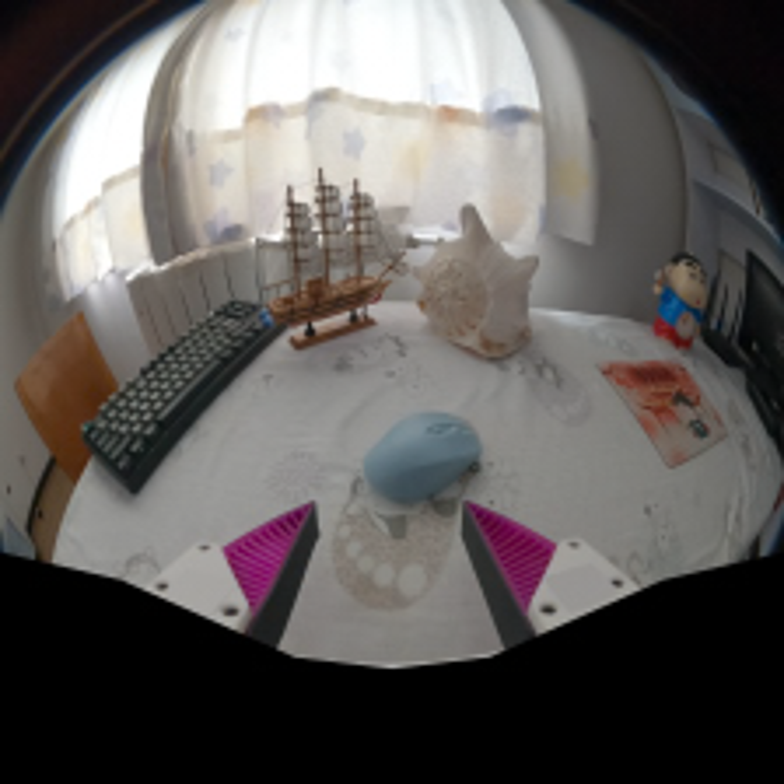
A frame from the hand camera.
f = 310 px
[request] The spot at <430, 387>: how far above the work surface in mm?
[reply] It's 0mm up.
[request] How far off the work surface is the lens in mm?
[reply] It's 210mm up.
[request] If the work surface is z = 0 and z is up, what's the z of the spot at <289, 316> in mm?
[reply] It's 54mm up.
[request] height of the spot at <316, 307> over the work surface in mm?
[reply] Its height is 56mm.
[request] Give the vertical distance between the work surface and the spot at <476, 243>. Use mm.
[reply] Its height is 133mm.
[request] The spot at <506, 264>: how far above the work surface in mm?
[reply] Its height is 116mm.
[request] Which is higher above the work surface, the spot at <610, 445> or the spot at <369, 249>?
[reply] It's the spot at <369, 249>.
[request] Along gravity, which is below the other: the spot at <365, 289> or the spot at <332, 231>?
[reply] The spot at <365, 289> is lower.
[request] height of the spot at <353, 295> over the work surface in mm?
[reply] It's 57mm up.
